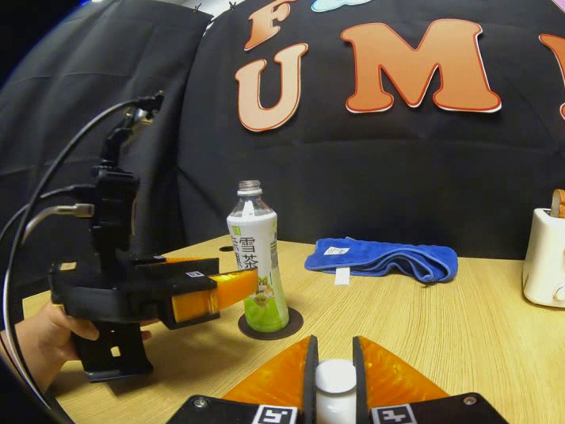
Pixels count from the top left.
Q1. How far back from the lens is the table at (472, 332)?
Options: 226 mm | 319 mm
A1. 226 mm

Q2. How far into the scene is point (174, 174), counting from the camera?
Options: 1630 mm | 996 mm
A2. 996 mm

Q3. Given 240 mm, is the teacup lid at (335, 380) nearer the camera than that?
Options: No | Yes
A3. Yes

